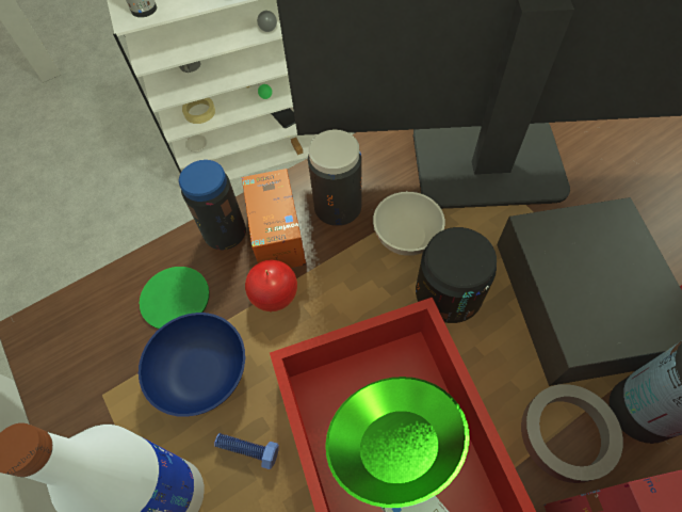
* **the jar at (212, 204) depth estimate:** 64.2 cm
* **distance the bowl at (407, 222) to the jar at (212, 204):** 27.8 cm
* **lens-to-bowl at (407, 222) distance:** 74.7 cm
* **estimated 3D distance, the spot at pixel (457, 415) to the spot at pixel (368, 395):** 10.2 cm
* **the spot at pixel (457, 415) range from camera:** 52.4 cm
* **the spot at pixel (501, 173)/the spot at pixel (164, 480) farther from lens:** the spot at pixel (501, 173)
